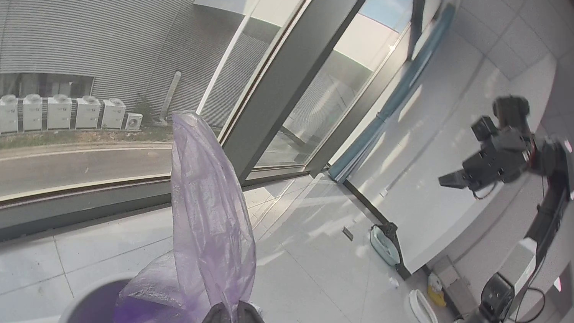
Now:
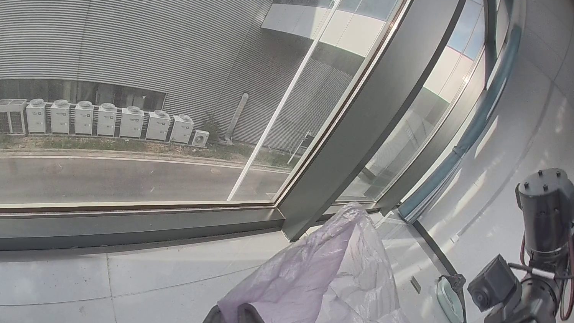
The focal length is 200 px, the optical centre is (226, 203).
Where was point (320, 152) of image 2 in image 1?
[239, 120]
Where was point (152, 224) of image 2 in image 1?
[91, 202]
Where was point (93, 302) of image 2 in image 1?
[49, 281]
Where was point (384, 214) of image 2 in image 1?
[314, 176]
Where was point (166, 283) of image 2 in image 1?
[112, 253]
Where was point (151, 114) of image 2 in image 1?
[79, 100]
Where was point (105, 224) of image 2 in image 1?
[48, 208]
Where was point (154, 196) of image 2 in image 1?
[90, 176]
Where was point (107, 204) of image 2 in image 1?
[47, 190]
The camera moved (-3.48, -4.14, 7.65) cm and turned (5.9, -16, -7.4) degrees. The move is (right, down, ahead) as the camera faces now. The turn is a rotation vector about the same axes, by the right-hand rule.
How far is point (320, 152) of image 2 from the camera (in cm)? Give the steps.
Match in image 1: (239, 120)
Lens distortion: too large to triangulate
Estimated depth: about 62.7 cm
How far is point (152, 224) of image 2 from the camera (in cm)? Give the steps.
Match in image 1: (91, 202)
Lens distortion: too large to triangulate
Estimated depth: about 51.1 cm
